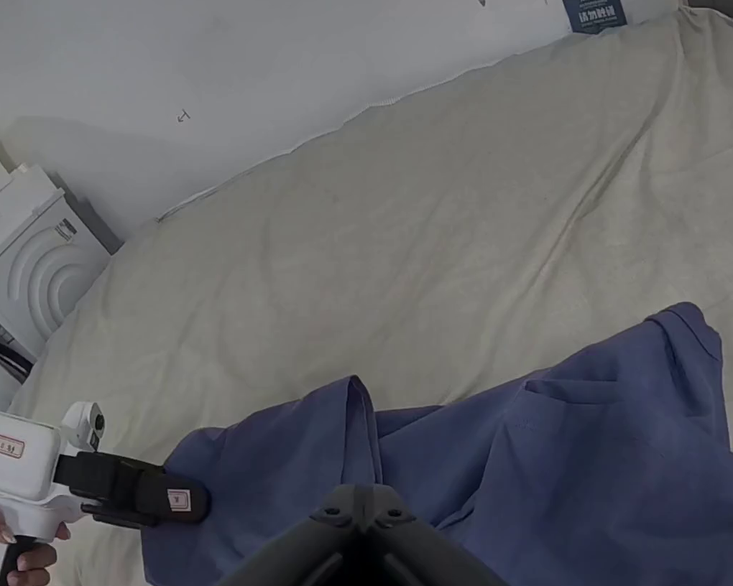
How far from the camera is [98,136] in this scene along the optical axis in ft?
4.07

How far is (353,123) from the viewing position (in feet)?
3.29

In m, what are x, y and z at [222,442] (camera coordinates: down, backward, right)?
(0.124, -0.312, -0.121)

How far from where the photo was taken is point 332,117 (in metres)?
1.17

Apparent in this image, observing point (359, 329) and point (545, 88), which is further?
point (545, 88)

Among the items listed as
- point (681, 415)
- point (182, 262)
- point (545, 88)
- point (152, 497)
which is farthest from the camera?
point (182, 262)

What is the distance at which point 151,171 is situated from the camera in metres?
1.34

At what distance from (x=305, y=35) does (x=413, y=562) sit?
124.6 cm

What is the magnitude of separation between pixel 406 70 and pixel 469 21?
0.23m

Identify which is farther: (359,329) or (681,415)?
(359,329)

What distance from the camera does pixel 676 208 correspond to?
300 millimetres

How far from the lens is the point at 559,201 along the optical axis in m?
0.39

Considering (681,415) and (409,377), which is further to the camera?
(409,377)

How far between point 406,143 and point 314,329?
1.402ft

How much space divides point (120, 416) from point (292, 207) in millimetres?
443

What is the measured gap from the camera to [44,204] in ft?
3.90

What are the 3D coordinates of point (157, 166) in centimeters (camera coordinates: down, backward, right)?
(-46.7, -131.7, -75.6)

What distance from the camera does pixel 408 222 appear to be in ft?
1.59

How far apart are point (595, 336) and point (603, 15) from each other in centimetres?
113.3

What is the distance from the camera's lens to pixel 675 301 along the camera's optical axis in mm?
246

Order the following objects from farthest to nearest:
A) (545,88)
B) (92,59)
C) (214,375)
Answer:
(92,59)
(545,88)
(214,375)

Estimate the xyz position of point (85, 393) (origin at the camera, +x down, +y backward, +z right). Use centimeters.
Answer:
(17.2, -59.1, -49.2)

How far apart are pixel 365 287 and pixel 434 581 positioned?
374 mm
